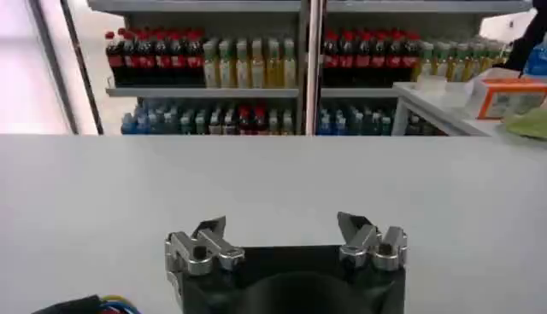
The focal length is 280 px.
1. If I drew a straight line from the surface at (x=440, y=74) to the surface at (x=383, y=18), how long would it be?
442 mm
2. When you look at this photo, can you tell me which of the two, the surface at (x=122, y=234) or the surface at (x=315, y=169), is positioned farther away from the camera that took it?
the surface at (x=315, y=169)
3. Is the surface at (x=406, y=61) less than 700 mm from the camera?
no
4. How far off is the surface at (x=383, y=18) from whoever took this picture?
1478 mm
